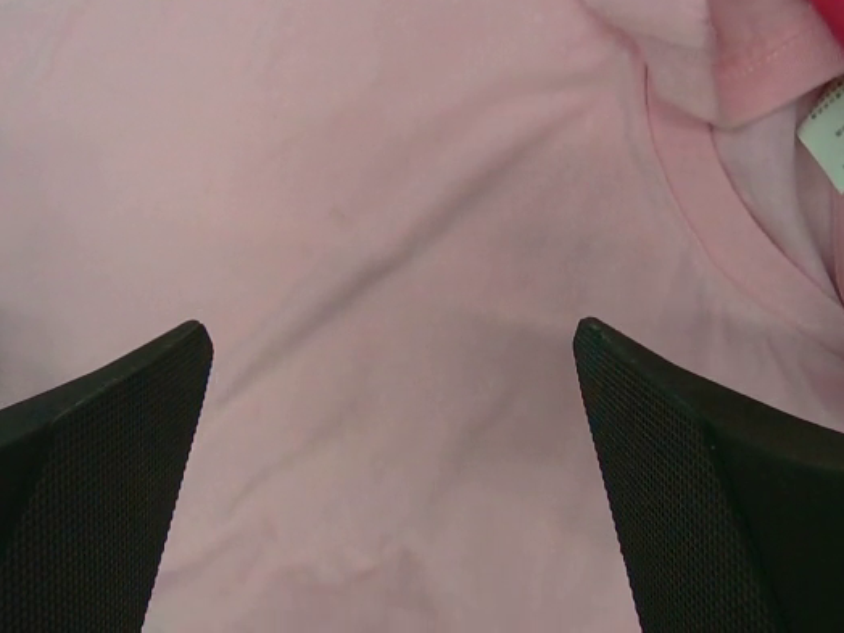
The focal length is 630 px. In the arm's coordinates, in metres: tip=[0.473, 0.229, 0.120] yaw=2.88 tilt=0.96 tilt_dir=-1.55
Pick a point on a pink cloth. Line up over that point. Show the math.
Pink cloth: pixel (385, 118)
Spot straight below the gripper: (498, 308)
Offset right in the image ≈ -0.045 m
Offset up in the image ≈ 0.077 m
Image right, in the arm's axes = (cos(yaw), sin(yaw)) = (cos(2.88), sin(2.88)) = (-0.966, 0.259)
Image up, in the arm's axes = (-sin(yaw), cos(yaw)) = (-0.259, -0.966)
Move = offset right × image right + offset up × image up = -0.045 × (-0.966, 0.259) + 0.077 × (-0.259, -0.966) = (0.024, -0.086) m
New position = tip + move = (0.473, 0.229) + (0.024, -0.086) = (0.497, 0.143) m
Distance to move = √(0.024² + (-0.086)²) = 0.089 m
Lined up to begin with (within 0.02 m)? 0.089 ≥ 0.02, so no
